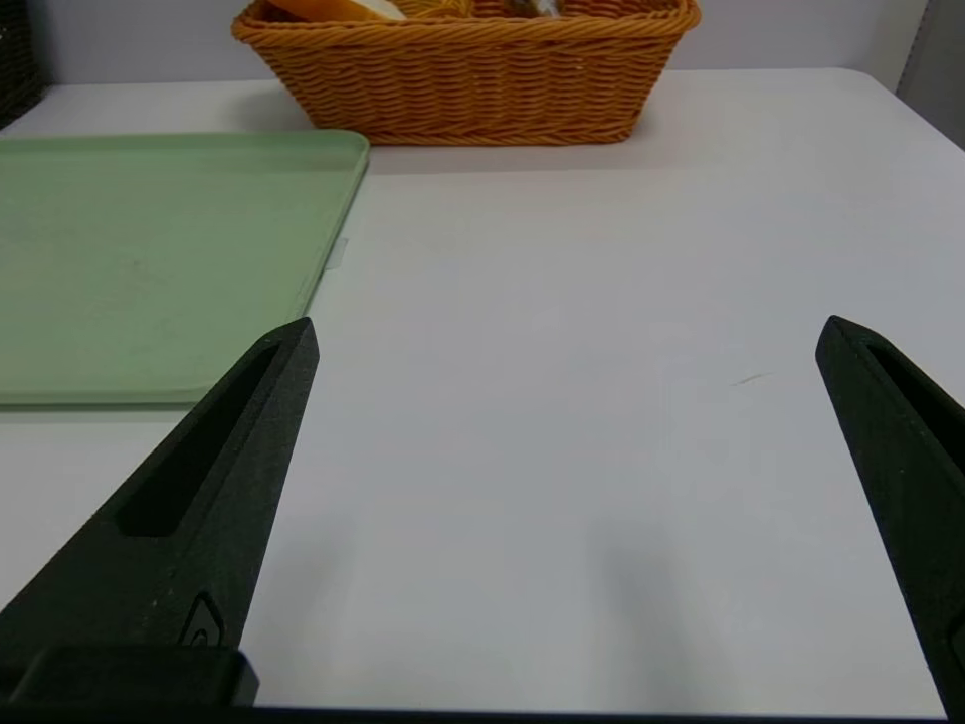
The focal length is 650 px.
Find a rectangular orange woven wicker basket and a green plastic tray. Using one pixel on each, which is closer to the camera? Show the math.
Rectangular orange woven wicker basket: pixel (492, 78), depth ≈ 41.5 cm
Green plastic tray: pixel (85, 264), depth ≈ 35.1 cm
Comparison: 35.1 < 41.5
Answer: green plastic tray
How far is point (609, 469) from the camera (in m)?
0.240
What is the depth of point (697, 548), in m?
0.214
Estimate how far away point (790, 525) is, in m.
0.220
